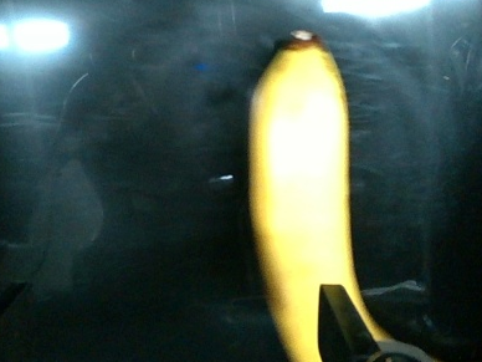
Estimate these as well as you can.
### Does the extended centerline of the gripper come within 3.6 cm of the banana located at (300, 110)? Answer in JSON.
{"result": false}

